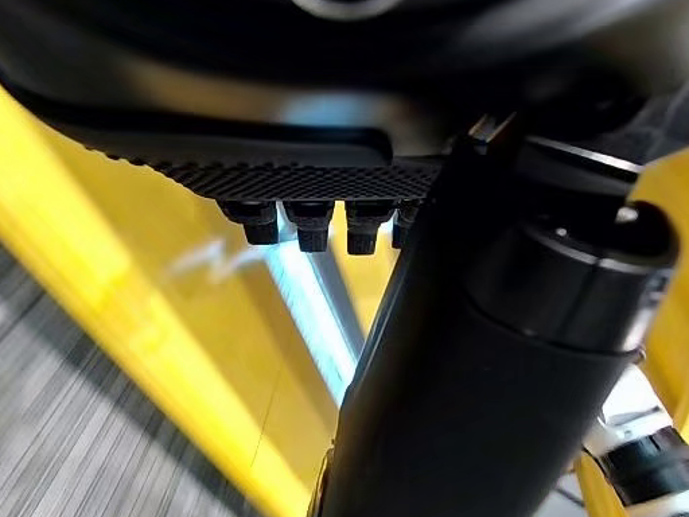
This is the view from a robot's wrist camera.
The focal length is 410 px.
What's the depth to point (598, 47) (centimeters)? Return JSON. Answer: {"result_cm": 4.4}
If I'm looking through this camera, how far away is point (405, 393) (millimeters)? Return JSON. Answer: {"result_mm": 63}
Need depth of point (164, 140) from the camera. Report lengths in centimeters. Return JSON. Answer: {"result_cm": 6.3}
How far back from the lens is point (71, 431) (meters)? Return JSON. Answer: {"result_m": 0.628}
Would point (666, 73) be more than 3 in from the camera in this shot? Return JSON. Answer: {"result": false}
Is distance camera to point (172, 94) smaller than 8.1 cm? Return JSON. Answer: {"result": true}
